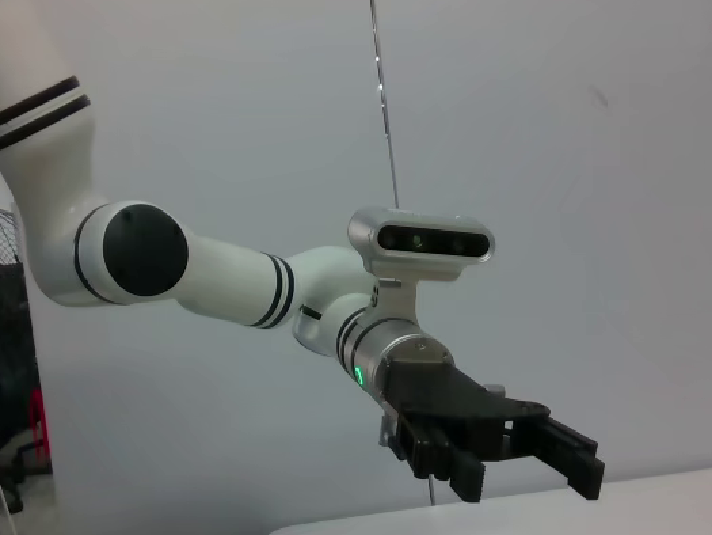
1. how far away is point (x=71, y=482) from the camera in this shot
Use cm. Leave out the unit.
89.4
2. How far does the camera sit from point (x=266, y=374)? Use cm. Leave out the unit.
90.9
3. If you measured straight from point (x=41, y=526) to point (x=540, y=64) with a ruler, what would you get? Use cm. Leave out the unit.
231.3
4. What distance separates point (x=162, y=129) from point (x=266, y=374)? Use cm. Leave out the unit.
28.9
